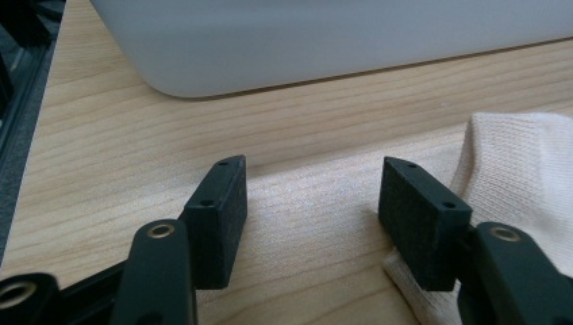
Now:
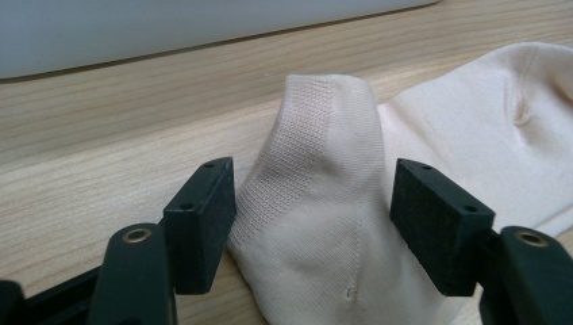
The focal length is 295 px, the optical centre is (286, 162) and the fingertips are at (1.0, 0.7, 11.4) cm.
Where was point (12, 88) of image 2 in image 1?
[204, 106]
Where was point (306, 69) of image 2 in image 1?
[485, 100]
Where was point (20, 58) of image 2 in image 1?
[221, 79]
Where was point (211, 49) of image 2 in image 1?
[381, 75]
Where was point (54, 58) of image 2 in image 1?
[246, 80]
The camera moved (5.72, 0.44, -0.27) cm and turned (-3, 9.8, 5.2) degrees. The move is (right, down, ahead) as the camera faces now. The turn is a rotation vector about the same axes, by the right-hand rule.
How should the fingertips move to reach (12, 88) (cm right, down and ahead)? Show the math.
Match in image 1: (204, 106)
Lens distortion: small
Corrected for the turn = (204, 106) rotated by (3, -9.8, -5.2) degrees = (139, 96)
Parallax in x = 139 − 12 = 127 px
Pixels from centre = 139 − 286 = -147 px
Depth = (focal length × move right − pixels from centre × move ahead) ÷ parallax = (295 × 5.72 − (-147) × (-0.27)) ÷ 127 = (1687.4 − 39.69) ÷ 127 = 1647.71 ÷ 127 = 13.0 cm
Right of the camera = (x − centre x) × depth ÷ focal length = (12 − 286) × 13.0 ÷ 295 = -12.1 cm
Down from the camera = (y − centre y) × depth ÷ focal length = (88 − 162) × 13.0 ÷ 295 = -3.3 cm
From the fingertips = (right, down, depth) − fingertips = (-12.1, -3.3, 13.0) − (1.0, 0.7, 11.4) = (-13.1, -4.0, 1.6) cm
Would the fingertips close on that exact spot? no
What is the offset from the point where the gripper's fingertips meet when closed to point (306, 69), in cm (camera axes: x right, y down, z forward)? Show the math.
Match in image 1: (485, 100)
Lens distortion: small
Corrected for the turn = (485, 100) rotated by (3, -9.8, -5.2) degrees = (414, 76)
Parallax in x = 414 − 306 = 108 px
Pixels from centre = 414 − 286 = 128 px
Depth = (focal length × move right − pixels from centre × move ahead) ÷ parallax = (295 × 5.72 − 128 × (-0.27)) ÷ 108 = (1687.4 − (-34.56)) ÷ 108 = 1721.96 ÷ 108 = 15.9 cm
Right of the camera = (x − centre x) × depth ÷ focal length = (306 − 286) × 15.9 ÷ 295 = 1.1 cm
Down from the camera = (y − centre y) × depth ÷ focal length = (69 − 162) × 15.9 ÷ 295 = -5.0 cm
From the fingertips = (right, down, depth) − fingertips = (1.1, -5.0, 15.9) − (1.0, 0.7, 11.4) = (0.1, -5.7, 4.5) cm
Would the fingertips close on that exact spot? no
